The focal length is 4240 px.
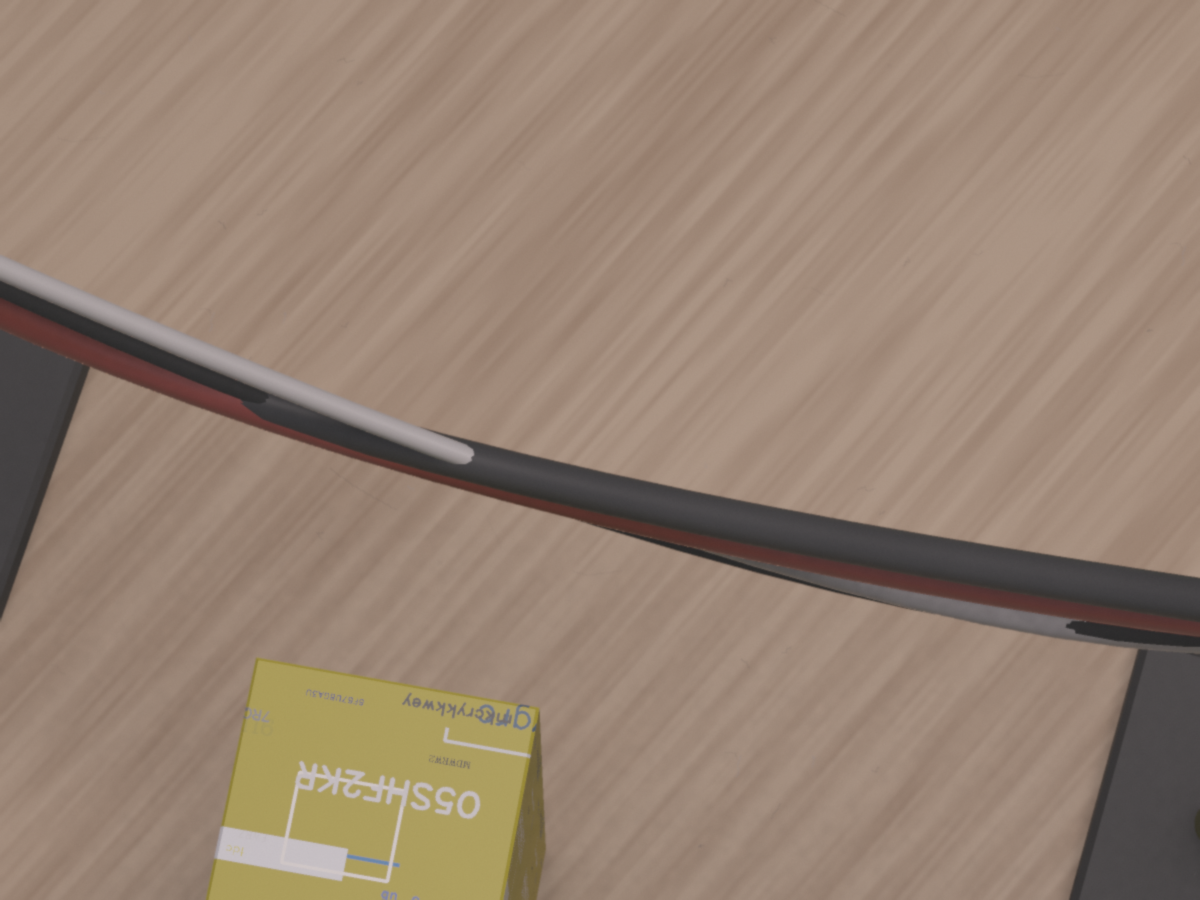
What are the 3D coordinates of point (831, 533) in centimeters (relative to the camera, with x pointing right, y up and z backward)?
(5.6, -2.0, -102.0)

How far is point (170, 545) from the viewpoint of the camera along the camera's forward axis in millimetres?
1222

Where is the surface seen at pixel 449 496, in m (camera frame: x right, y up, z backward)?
(-0.043, -0.013, -1.226)

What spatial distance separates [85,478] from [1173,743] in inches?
12.62

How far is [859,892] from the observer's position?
1195 mm

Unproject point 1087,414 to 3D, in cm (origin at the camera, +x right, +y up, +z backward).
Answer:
(14.2, 1.0, -123.4)

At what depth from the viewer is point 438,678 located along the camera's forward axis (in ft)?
3.98

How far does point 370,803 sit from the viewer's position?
101.2cm

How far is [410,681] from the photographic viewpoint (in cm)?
121.1

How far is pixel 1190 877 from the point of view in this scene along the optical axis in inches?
46.51

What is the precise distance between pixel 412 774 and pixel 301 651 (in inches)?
8.04

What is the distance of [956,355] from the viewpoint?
1239 mm

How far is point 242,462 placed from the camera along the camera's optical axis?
1229 mm

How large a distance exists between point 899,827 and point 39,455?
0.876 ft

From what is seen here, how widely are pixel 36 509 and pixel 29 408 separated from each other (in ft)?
0.10

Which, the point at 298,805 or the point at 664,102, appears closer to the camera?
the point at 298,805

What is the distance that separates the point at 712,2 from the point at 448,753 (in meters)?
0.33

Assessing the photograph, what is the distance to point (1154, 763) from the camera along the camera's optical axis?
1190 millimetres

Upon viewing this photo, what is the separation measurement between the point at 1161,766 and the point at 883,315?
157mm

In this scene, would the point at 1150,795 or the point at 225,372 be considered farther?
the point at 1150,795

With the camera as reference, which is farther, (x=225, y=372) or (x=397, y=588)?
(x=397, y=588)
